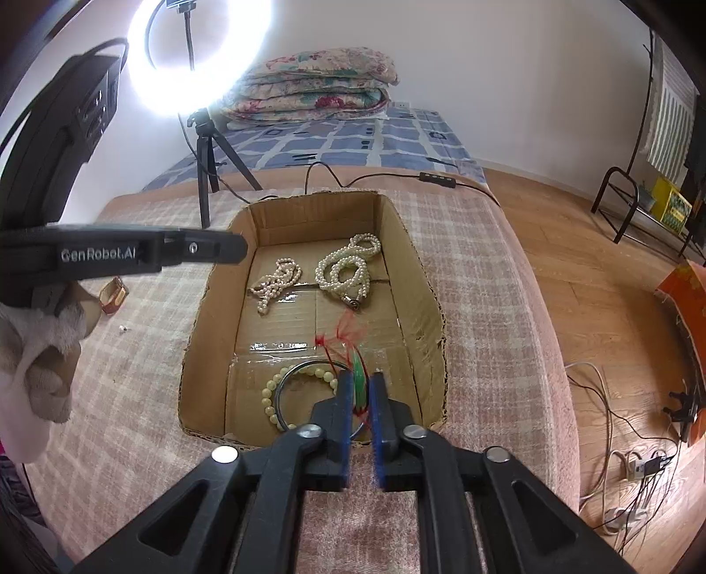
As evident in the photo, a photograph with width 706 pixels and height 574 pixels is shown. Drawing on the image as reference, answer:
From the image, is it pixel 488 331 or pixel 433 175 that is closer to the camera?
pixel 488 331

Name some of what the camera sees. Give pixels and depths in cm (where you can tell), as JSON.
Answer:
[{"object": "white pearl necklace", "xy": [349, 267]}, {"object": "small white bead", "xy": [122, 328], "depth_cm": 24.7}, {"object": "open cardboard box", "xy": [419, 283], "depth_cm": 21.1}, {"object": "cream pearl strand", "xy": [276, 283]}, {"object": "tripod", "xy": [208, 177]}, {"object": "cream bead bracelet", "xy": [266, 393]}]

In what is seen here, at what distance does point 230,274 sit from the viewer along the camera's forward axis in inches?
9.67

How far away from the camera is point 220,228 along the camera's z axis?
0.376 m

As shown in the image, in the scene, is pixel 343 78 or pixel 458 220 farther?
pixel 343 78

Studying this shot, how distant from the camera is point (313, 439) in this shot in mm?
74

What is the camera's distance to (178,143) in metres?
0.727

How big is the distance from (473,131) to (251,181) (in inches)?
55.61

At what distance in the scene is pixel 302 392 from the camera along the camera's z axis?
203 mm

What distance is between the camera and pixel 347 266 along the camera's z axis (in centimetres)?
28.9

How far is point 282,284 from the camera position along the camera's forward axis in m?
0.271

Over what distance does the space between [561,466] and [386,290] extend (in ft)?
0.799

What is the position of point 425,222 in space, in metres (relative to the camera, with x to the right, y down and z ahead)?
(0.099, -0.119, 0.362)

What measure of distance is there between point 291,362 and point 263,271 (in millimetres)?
125

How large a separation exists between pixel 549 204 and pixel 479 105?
673 millimetres

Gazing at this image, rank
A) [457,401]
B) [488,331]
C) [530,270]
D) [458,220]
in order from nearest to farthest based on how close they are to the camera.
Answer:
[457,401]
[488,331]
[530,270]
[458,220]

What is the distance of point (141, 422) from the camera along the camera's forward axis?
0.184 metres

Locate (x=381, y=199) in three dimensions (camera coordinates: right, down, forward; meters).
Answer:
(0.030, -0.123, 0.294)
